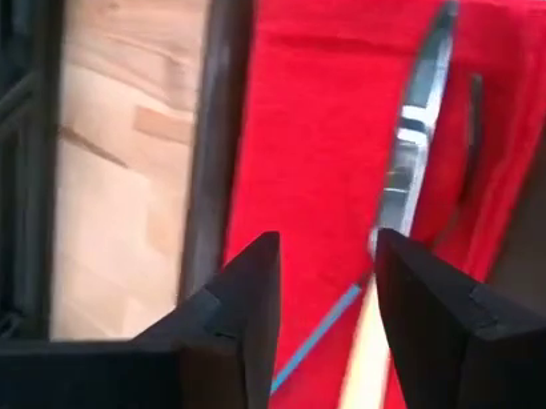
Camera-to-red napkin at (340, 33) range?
172 mm
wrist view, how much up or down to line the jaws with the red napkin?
Up: 47 mm
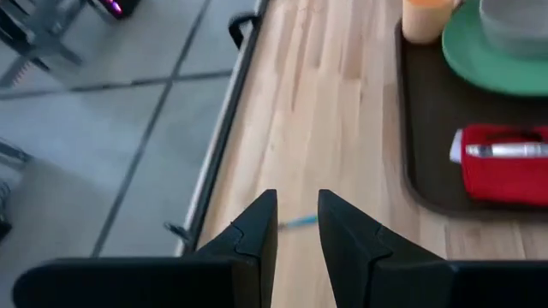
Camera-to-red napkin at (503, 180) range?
391 mm
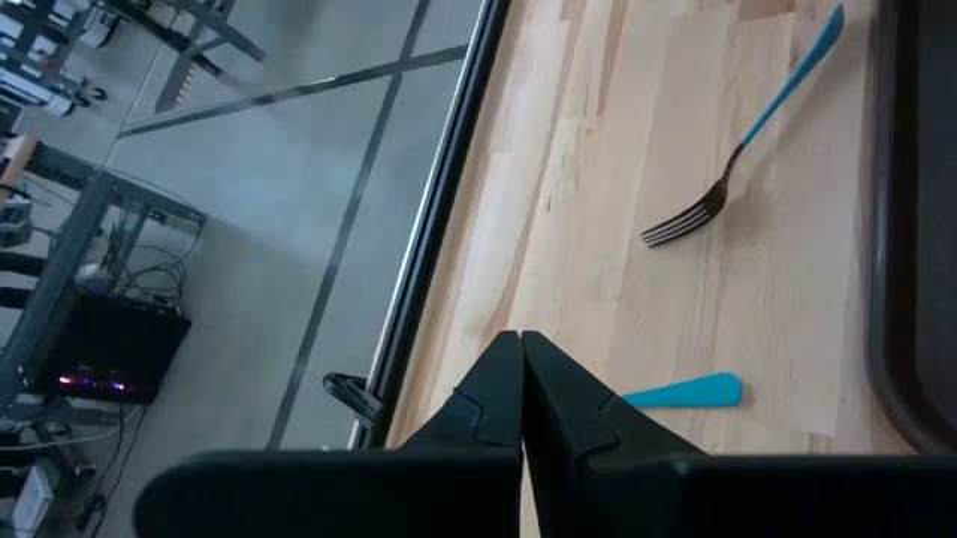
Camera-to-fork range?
335 mm
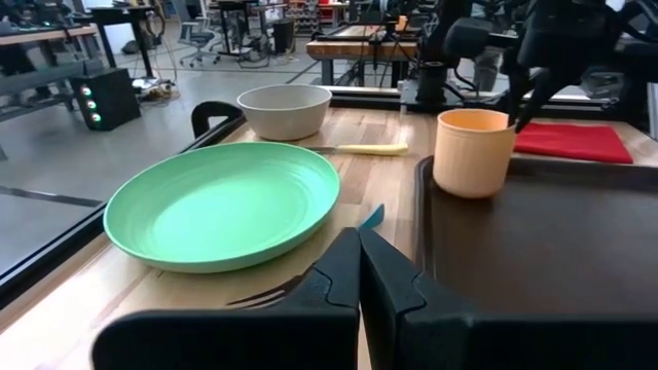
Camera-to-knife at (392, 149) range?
521 mm
